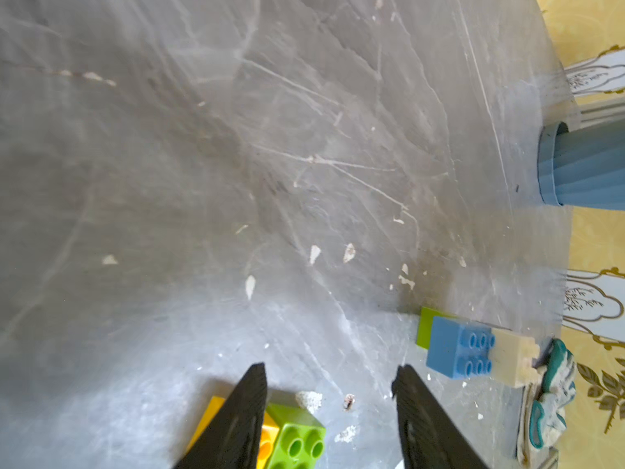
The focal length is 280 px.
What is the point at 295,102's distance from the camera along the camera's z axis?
0.510ft

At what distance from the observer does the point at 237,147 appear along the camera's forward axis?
0.452 feet

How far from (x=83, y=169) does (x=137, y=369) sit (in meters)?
0.077

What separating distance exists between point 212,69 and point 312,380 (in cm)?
17.0

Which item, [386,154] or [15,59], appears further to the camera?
[386,154]

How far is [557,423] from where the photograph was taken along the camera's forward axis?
18.93 inches

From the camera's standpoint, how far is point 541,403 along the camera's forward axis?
40.9cm

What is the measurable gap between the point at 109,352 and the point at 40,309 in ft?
0.089

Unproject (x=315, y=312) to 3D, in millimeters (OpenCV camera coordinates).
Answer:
(2, 45, 173)

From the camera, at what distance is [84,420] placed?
0.111 metres

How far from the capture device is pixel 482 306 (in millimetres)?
319

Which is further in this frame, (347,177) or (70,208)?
(347,177)

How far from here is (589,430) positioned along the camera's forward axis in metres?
0.560

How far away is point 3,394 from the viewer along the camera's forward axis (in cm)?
9.8

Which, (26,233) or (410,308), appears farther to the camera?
(410,308)

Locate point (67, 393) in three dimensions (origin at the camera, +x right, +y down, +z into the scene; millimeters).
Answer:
(-89, 54, 108)

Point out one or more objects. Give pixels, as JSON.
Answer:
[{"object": "green brick", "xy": [425, 331]}]

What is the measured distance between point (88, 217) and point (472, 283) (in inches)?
13.00
